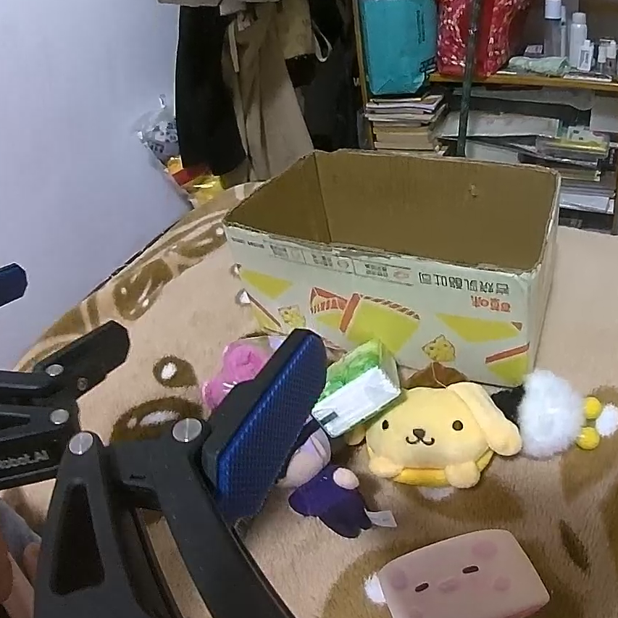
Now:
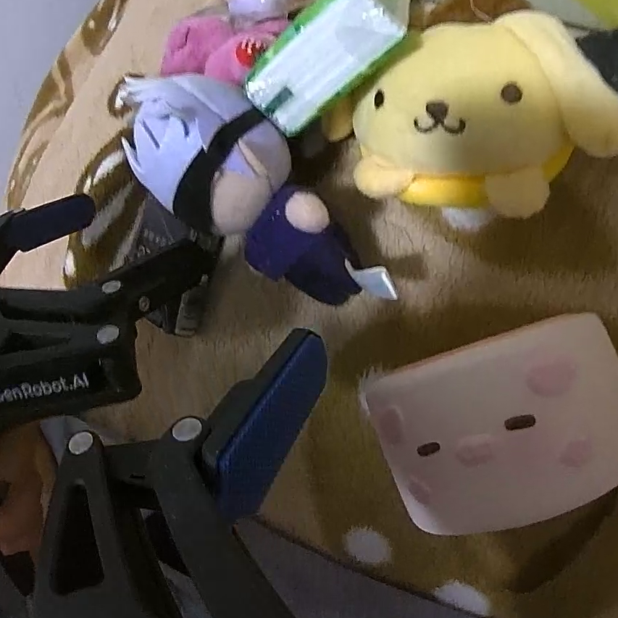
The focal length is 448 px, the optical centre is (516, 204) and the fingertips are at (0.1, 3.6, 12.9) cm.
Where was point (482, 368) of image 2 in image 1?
[447, 548]
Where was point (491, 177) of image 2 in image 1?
[448, 467]
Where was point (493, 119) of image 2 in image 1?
[448, 438]
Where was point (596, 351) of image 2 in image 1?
[509, 544]
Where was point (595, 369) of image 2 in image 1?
[509, 550]
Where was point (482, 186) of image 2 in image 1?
[443, 472]
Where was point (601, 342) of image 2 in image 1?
[514, 543]
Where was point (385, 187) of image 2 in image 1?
[387, 472]
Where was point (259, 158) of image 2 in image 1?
[321, 446]
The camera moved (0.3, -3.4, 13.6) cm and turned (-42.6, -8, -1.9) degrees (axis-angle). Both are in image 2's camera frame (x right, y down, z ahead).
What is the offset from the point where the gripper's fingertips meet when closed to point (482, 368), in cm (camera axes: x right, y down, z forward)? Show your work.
In image 1: (447, 548)
Lens distortion: too large to triangulate
Depth by eye ~ 10.8 cm
Right of the camera ~ -0.8 cm
Down from the camera ~ 4.2 cm
Offset = (right, down, depth) - fingertips = (-0.8, 4.2, 10.8) - (0.1, 3.6, 12.9) = (-0.9, 0.6, -2.1) cm
Would closing now pinch that exact spot? yes
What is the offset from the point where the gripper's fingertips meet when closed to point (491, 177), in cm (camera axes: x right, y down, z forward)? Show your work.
In image 1: (448, 467)
Lens distortion: too large to triangulate
Depth by eye ~ 14.3 cm
Right of the camera = (x - centre x) * depth / focal length = (491 - 516) * 14.3 / 448 = -0.8 cm
Down from the camera = (y - centre y) * depth / focal length = (177 - 204) * 14.3 / 448 = -0.9 cm
Offset = (right, down, depth) - fingertips = (-0.8, -0.9, 14.3) - (0.1, 3.6, 12.9) = (-0.9, -4.5, 1.4) cm
Would closing now pinch that exact spot? no
